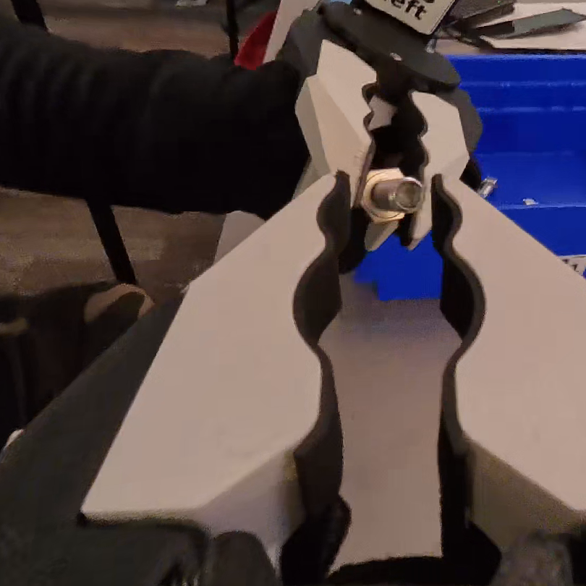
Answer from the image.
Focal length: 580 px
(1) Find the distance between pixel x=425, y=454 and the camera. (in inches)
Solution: Maybe 14.2 inches.
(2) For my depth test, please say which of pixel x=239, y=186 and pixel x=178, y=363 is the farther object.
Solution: That would be pixel x=239, y=186.
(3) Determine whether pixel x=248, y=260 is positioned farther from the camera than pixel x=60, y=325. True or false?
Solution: false
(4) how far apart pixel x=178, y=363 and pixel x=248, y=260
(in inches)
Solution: Approximately 1.0 inches.
